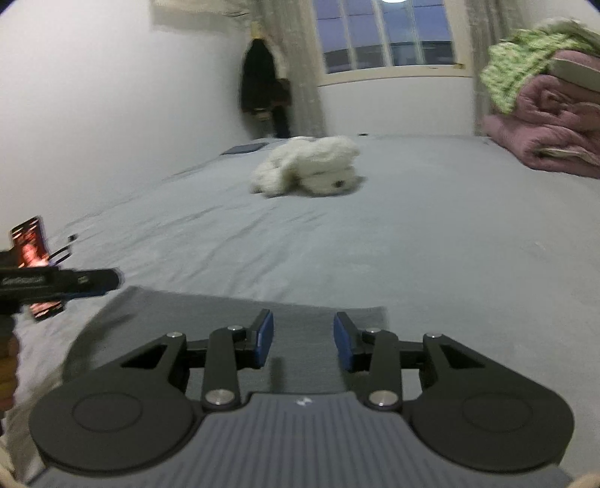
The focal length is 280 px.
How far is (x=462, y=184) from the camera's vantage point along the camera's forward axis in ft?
1.695

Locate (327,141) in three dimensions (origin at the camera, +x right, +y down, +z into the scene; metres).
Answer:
(0.046, -0.222, 0.544)

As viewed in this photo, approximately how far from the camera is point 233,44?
2.068 m

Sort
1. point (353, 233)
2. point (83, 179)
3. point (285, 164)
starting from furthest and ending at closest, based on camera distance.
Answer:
point (83, 179), point (285, 164), point (353, 233)

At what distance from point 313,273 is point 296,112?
247.6 centimetres

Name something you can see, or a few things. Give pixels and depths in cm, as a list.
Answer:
- white plush dog (311, 170): 56.0 cm
- bed (375, 244): 35.3 cm

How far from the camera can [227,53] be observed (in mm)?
2034

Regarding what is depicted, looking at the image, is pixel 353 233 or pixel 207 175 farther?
pixel 207 175

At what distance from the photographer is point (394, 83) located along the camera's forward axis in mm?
2012

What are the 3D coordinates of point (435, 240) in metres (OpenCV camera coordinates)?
(0.170, -0.012, 0.336)

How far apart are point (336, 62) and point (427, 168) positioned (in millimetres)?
2231

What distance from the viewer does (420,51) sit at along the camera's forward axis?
1837 mm

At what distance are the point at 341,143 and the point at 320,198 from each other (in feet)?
0.413

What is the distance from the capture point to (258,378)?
0.178 m

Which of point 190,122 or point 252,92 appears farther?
point 252,92

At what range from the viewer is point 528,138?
22.41 inches

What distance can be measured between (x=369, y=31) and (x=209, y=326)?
2.777m

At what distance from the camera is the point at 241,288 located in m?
0.309
